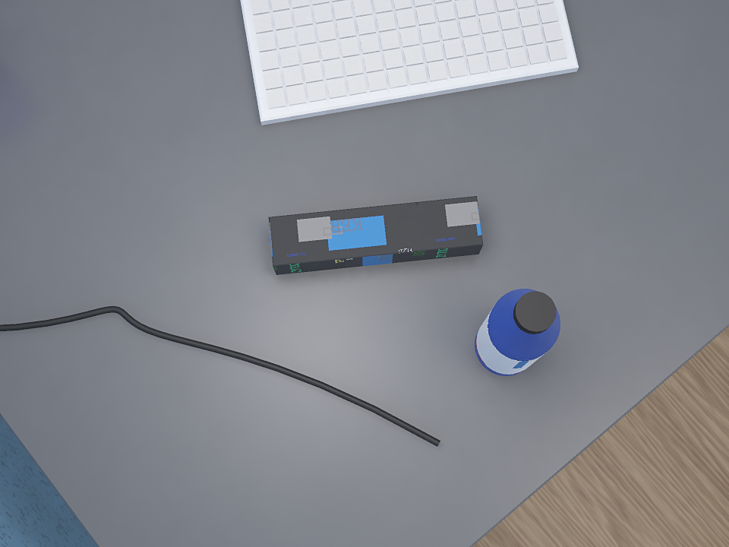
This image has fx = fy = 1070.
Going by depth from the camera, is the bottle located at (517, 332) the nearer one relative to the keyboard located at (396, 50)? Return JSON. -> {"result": true}
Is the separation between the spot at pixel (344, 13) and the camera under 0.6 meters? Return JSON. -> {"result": false}
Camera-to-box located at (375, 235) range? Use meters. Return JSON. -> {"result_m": 0.937}
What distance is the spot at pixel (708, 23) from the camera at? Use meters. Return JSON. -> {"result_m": 1.019}
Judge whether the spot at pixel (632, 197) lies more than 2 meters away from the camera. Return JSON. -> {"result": false}
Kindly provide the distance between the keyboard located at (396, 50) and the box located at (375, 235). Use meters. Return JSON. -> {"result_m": 0.188}
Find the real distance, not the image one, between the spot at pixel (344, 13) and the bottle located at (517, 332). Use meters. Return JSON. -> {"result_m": 0.376}
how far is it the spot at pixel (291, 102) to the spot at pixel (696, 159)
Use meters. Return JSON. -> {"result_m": 0.380}
